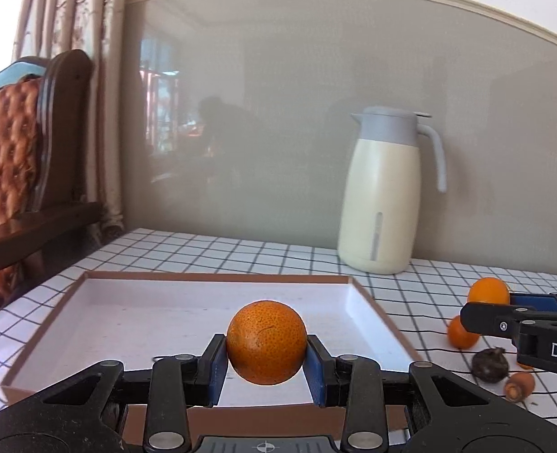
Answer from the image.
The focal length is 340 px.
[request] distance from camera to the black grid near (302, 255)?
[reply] I'd estimate 0.609 m.
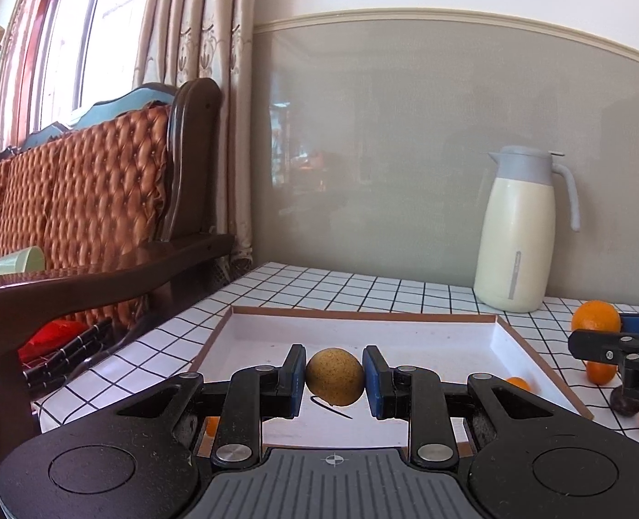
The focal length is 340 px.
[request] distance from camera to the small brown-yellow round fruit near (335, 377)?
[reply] I'd estimate 0.125 m.
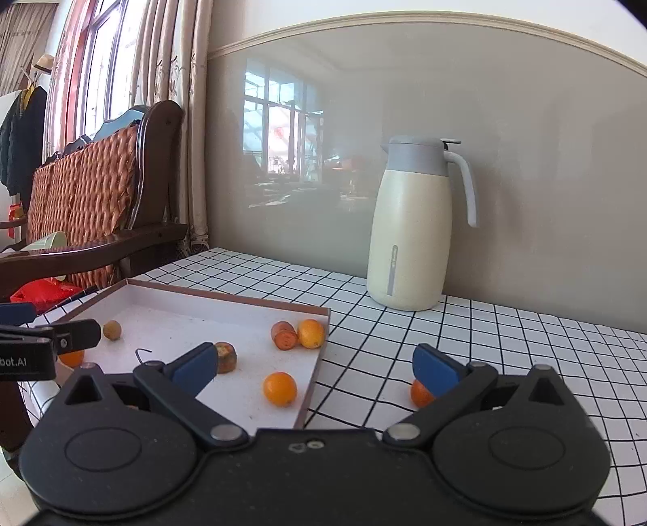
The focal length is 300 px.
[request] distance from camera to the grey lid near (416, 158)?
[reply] I'd estimate 0.402 m.
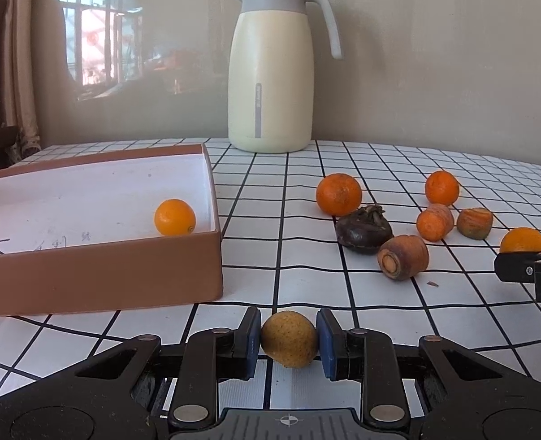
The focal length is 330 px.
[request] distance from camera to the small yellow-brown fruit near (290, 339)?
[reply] I'd estimate 0.129 m.
